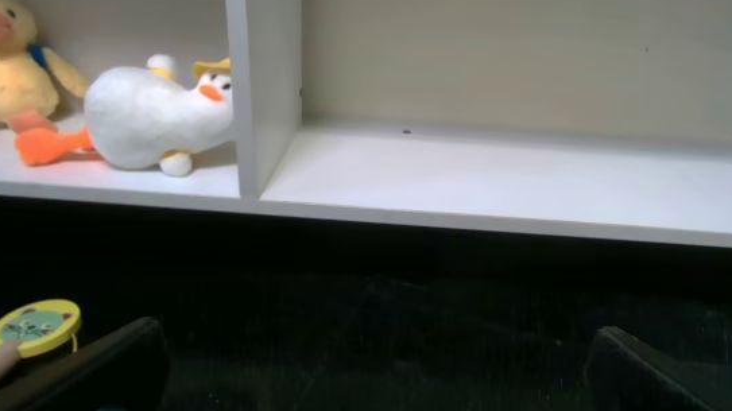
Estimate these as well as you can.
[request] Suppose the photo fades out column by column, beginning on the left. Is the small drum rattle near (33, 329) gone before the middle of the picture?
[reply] yes
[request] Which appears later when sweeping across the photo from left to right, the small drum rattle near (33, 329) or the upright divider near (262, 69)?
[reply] the upright divider
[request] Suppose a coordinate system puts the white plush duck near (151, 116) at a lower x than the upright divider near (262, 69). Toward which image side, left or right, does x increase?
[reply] right
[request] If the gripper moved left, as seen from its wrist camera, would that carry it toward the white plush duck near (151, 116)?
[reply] yes
